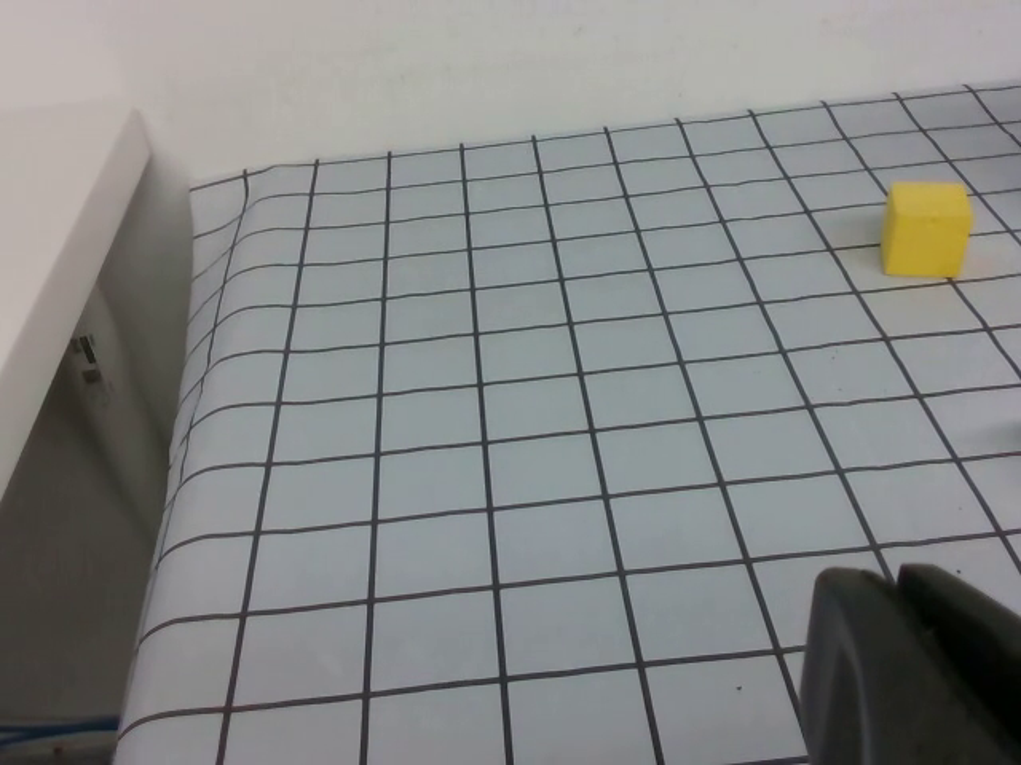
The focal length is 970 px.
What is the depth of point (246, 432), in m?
0.48
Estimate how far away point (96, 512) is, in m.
0.82
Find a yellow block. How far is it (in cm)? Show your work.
Pixel: (927, 227)
Edges: (924, 276), (928, 184)
Size in pixels = √((928 − 924)² + (276 − 184)²) = 92 px
True size ≈ 5.2 cm
Depth = focal length × true size ÷ size in pixels = 970 × 5.2 ÷ 92 = 54.8 cm
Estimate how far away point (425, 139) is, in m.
0.70
